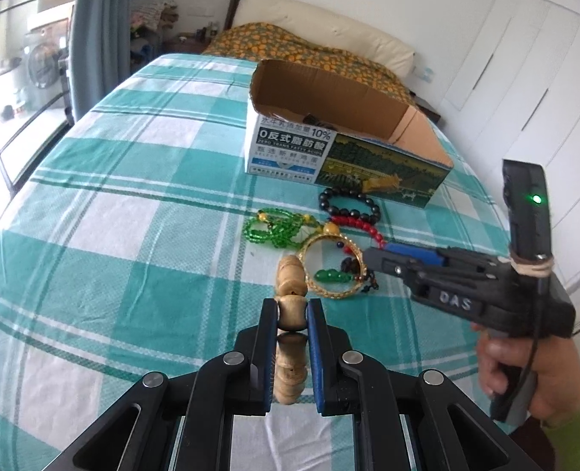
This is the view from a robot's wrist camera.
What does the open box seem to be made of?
Printed cardboard
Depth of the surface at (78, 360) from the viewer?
Roughly 5.2 in
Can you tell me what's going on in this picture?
A gripper holds tan beads over a teal and white checked cloth with colourful bracelets and an open box on it, while a hand at the right holds another black gripper.
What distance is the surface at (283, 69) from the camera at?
Roughly 14.6 in
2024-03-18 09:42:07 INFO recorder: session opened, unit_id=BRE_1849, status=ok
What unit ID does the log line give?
BRE_1849
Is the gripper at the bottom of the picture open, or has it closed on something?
It has closed on a string of tan beads.
